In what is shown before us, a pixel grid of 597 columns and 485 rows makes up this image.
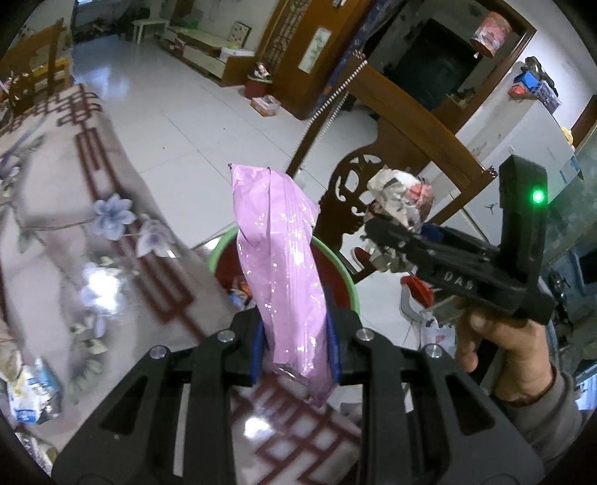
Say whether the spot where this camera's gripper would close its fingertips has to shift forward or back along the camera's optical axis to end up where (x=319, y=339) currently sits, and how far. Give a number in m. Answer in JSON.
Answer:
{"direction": "back", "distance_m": 0.043}

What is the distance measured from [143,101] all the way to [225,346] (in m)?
2.17

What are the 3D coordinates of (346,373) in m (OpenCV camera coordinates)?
(0.016, 0.045, 0.063)

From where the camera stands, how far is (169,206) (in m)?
1.04

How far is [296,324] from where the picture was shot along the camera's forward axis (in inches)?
3.39

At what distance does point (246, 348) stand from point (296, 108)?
2311 millimetres

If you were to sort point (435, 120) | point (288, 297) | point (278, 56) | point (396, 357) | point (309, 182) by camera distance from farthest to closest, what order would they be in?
1. point (278, 56)
2. point (309, 182)
3. point (435, 120)
4. point (288, 297)
5. point (396, 357)

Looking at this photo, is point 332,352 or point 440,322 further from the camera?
point 440,322

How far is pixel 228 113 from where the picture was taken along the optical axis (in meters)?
1.69

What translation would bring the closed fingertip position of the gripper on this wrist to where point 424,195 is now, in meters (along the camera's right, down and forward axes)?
(0.110, -0.068, 0.043)

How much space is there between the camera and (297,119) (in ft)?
6.75

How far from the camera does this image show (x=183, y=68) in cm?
192.3

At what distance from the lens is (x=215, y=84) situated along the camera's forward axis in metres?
1.92

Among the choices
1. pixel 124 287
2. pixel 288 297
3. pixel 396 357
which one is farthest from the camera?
pixel 124 287

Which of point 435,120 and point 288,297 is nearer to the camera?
point 288,297

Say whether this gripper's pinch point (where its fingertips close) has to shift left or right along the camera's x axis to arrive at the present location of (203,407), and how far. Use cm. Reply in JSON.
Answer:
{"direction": "left", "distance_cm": 2.4}

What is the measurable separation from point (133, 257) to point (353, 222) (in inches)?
19.79

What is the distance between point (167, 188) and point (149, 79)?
1652 mm

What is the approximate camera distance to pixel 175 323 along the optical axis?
0.587 feet

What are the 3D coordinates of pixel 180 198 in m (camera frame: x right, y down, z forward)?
(-0.613, -0.187, 1.093)

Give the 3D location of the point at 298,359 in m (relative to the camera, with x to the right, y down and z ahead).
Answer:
(0.001, 0.050, 0.082)

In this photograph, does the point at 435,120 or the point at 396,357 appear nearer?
the point at 396,357

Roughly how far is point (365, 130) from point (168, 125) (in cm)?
230.9

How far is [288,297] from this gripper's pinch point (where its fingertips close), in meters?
0.04

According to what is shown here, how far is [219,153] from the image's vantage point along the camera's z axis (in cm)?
138.8

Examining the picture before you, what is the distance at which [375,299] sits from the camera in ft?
4.05

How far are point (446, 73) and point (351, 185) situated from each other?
3542 mm
